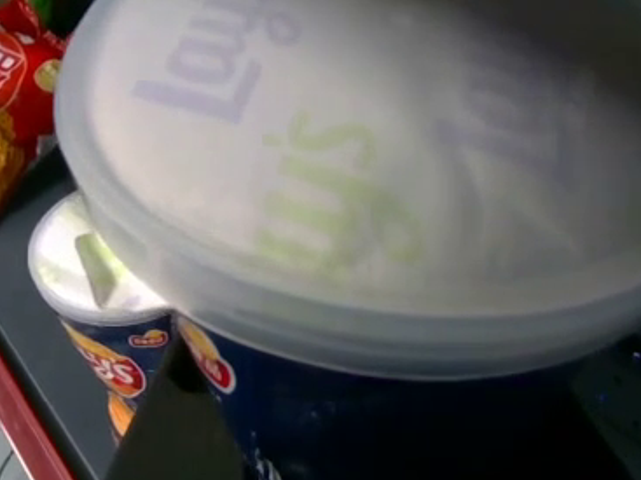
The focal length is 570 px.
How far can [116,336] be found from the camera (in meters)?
0.195

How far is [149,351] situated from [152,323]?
0.017 metres

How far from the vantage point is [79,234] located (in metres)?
0.202

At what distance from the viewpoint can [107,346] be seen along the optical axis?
7.96 inches

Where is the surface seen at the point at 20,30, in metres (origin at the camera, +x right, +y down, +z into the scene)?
(-0.272, -0.190, 0.497)

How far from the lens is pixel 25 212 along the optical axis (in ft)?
1.647

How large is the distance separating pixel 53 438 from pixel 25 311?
0.112 m

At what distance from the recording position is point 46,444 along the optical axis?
0.362 metres

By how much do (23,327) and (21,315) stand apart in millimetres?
12

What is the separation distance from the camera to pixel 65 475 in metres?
0.350

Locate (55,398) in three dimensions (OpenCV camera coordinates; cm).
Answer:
(-18.3, 11.0, 38.0)

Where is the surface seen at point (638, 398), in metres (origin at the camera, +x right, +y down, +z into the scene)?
(0.214, 0.108, 0.395)

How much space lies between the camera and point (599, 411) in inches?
16.36

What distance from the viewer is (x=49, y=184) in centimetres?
53.1

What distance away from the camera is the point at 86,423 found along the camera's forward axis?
0.370 metres
